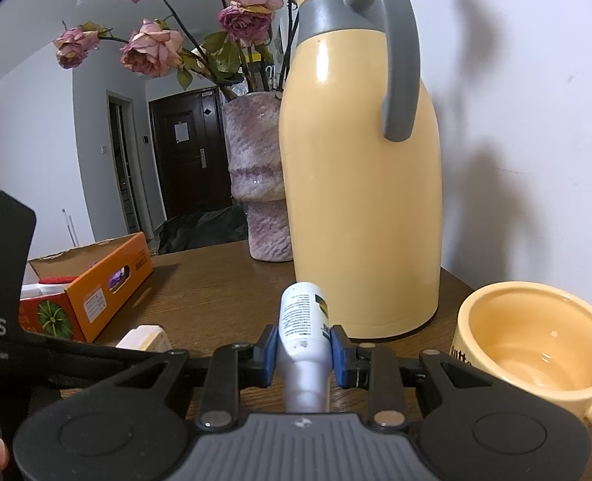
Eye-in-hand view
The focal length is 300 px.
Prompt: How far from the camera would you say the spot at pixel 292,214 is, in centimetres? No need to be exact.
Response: About 26 cm from the camera.

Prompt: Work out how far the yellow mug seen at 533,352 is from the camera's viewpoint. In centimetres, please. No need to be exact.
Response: Roughly 13 cm from the viewpoint.

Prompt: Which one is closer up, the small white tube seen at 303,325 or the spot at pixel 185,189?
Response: The small white tube seen at 303,325 is closer to the camera.

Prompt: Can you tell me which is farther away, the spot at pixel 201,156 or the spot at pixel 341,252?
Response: The spot at pixel 201,156, I'd say.

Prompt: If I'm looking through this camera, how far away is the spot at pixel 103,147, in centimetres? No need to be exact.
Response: Looks like 275 cm.

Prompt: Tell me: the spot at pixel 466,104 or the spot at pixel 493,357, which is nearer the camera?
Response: Going with the spot at pixel 493,357.

